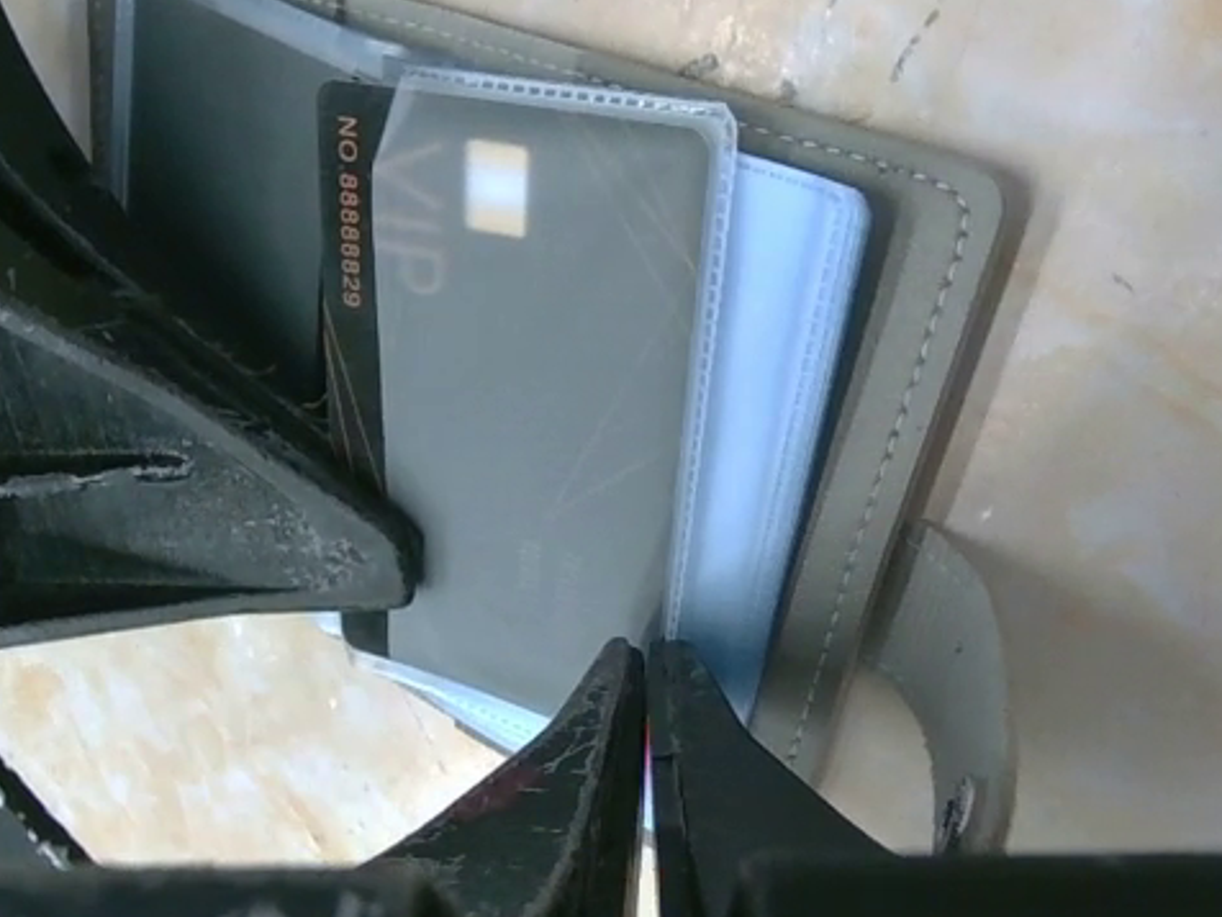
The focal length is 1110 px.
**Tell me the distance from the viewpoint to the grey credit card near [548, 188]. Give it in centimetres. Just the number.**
14.2

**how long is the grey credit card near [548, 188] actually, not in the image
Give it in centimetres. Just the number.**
8.7

